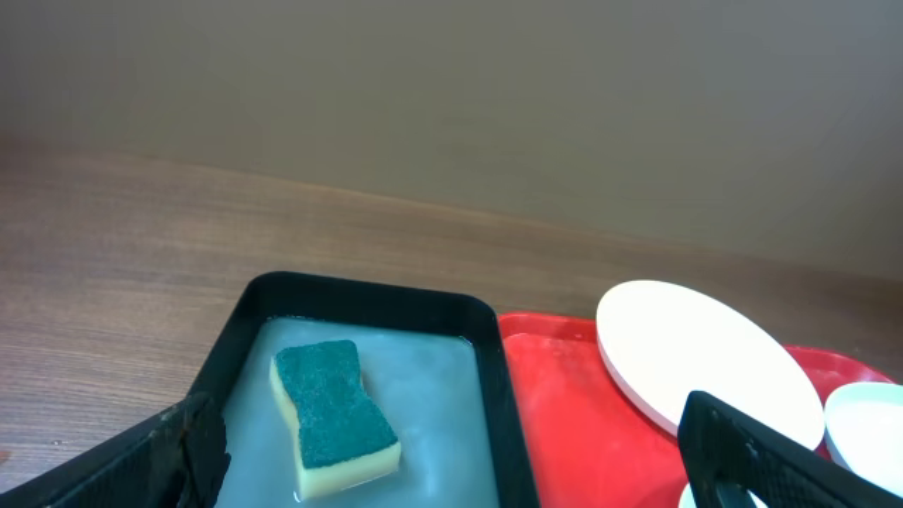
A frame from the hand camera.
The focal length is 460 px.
Prompt: the sponge less than 3 inches from the end effector fingertips
(Y/N)
Response: N

Prompt: Fingertips: closer than 20 inches to the white plate @ (682, 345)? (Y/N)
Response: Y

Prompt: What distance separates the red tray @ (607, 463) from the camera? Round it.
Response: It's 12 inches away.

Prompt: What would it take, sideways and vertically, for the arm to point at the red tray? Round it.
Response: Translate 4 inches to the right and 7 inches down.

